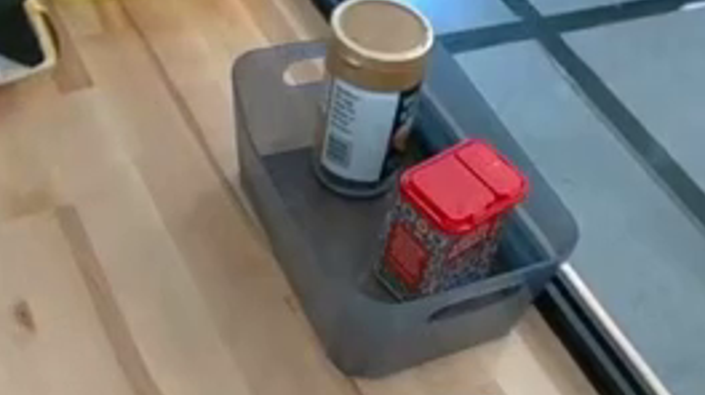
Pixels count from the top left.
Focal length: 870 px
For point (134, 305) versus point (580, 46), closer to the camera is point (134, 305).
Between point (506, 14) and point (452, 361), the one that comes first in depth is point (452, 361).
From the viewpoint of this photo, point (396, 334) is 17.5 in away.
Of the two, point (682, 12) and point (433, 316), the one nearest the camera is point (433, 316).
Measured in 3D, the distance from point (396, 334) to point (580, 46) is 76.7 in.
